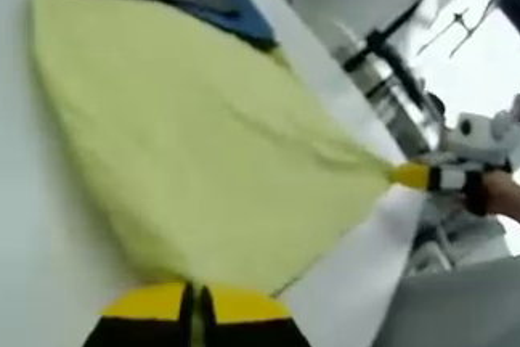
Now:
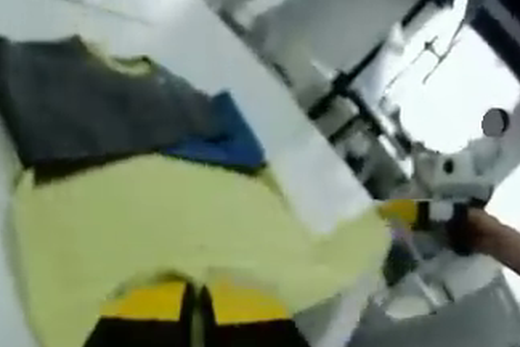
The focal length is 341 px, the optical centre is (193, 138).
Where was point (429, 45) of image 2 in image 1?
[459, 17]
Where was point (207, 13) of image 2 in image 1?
out of view
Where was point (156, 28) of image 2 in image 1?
out of view
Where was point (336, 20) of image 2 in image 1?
out of view
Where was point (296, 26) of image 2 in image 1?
out of view
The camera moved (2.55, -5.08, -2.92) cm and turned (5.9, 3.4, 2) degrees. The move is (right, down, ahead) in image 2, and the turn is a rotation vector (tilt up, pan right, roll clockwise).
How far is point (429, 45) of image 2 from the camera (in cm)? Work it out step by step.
In image 1: (459, 17)
Lens distortion: too large to triangulate
Depth ≈ 160.9 cm
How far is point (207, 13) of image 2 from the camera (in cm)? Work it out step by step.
In image 1: out of view, so can't triangulate
Depth ≈ 100.5 cm
